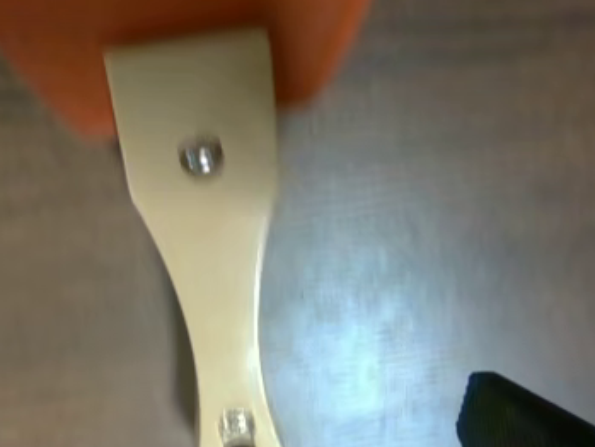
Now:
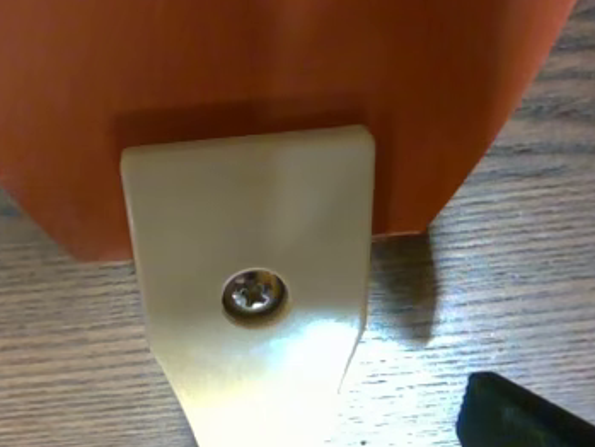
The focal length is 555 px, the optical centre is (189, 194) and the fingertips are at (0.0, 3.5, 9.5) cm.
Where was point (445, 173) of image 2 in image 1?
[323, 58]
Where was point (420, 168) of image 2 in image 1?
[305, 56]
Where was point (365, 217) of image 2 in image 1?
[269, 95]
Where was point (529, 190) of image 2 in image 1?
[401, 79]
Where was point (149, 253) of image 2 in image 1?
[127, 124]
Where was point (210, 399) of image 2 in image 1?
[175, 235]
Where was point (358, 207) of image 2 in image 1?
[264, 85]
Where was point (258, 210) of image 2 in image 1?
[198, 91]
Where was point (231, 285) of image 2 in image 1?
[185, 150]
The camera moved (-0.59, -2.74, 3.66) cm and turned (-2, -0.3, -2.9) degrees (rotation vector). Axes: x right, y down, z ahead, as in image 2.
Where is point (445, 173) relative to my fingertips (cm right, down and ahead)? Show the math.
Match in image 1: (323, 58)
Lens distortion: small
Corrected for the turn = (323, 58) rotated by (2, 0.3, 2.9) degrees = (335, 44)
Shift in y = 44 - 173 = -129 px
Pixels from centre = 44 - 194 = -150 px
Depth = (focal length · move down - pixels from centre · move ahead) / shift = (555 · (-2.74) - (-150) · 3.66) / (-129) = (-1520.7 - (-549)) / (-129) = -971.7 / (-129) = 7.5 cm
Right of the camera = (x - centre x) · depth / focal length = (445 - 189) · 7.5 / 555 = 3.5 cm
Down from the camera = (y - centre y) · depth / focal length = (173 - 194) · 7.5 / 555 = -0.3 cm
From the fingertips = (right, down, depth) - fingertips = (3.5, -0.3, 7.5) - (0.0, 3.5, 9.5) = (3.5, -3.8, -2.0) cm
Between the fingers? no
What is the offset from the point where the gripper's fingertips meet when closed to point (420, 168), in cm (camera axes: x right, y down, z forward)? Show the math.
Match in image 1: (305, 56)
Lens distortion: small
Corrected for the turn = (305, 56) rotated by (2, 0.3, 2.9) degrees = (317, 41)
Shift in y = 41 - 168 = -127 px
Pixels from centre = 41 - 194 = -153 px
Depth = (focal length · move down - pixels from centre · move ahead) / shift = (555 · (-2.74) - (-153) · 3.66) / (-127) = (-1520.7 - (-559.98)) / (-127) = -960.72 / (-127) = 7.6 cm
Right of the camera = (x - centre x) · depth / focal length = (420 - 189) · 7.6 / 555 = 3.2 cm
Down from the camera = (y - centre y) · depth / focal length = (168 - 194) · 7.6 / 555 = -0.4 cm
From the fingertips = (right, down, depth) - fingertips = (3.2, -0.4, 7.6) - (0.0, 3.5, 9.5) = (3.2, -3.9, -1.9) cm
Between the fingers? no
